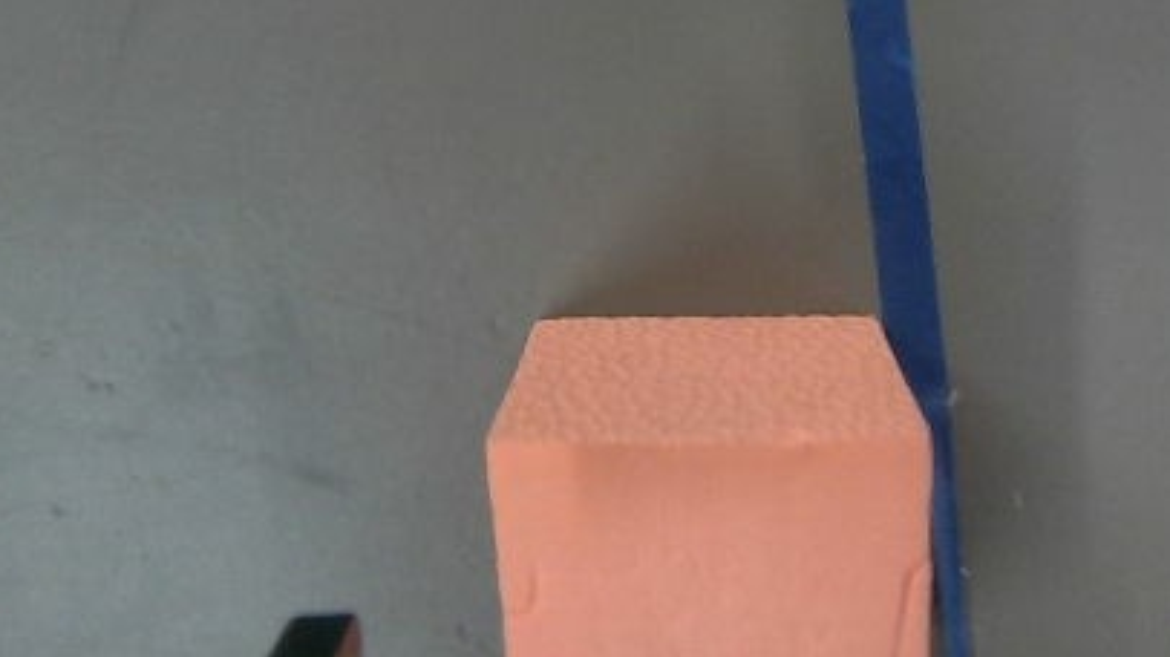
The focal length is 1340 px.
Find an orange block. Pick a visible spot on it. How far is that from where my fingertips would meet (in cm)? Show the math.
Where the fingertips would meet: at (762, 639), depth ≈ 16.0 cm
Orange block: at (710, 482), depth ≈ 16.8 cm
Ahead = object depth − fingertip depth = 16.8 − 16.0 = 0.8 cm
Right of the fingertips ≈ -0.6 cm
Down from the fingertips ≈ -1.7 cm
Total distance = √(ahead² + right² + down²) = √(0.8² + (-0.6)² + (-1.7)²) = 2.0 cm
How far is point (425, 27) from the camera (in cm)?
22.3
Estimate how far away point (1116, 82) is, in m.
0.219
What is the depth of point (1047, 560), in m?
0.231
